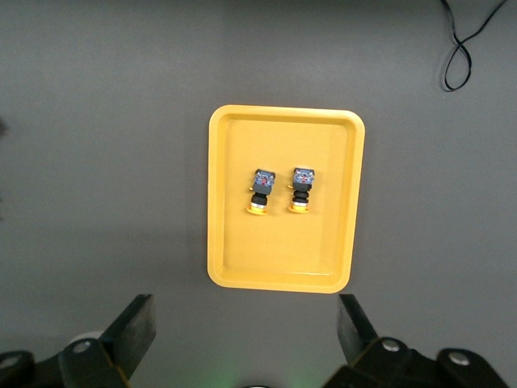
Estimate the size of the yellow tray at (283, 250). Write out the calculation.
Real size ≈ 33.1 cm
Opposite edges: (278, 289), (288, 108)
Size in pixels = √((288 - 278)² + (289 - 108)²) = 181 px
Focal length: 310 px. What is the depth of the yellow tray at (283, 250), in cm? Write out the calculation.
Distance = focal length · real size / size in pixels = 310 · 33.1 / 181 = 56.7 cm
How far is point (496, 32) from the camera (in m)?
0.51
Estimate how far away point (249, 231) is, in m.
0.60
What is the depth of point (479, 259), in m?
0.58
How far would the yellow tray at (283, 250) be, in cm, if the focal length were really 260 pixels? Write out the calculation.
Distance = focal length · real size / size in pixels = 260 · 33.1 / 181 = 47.5 cm
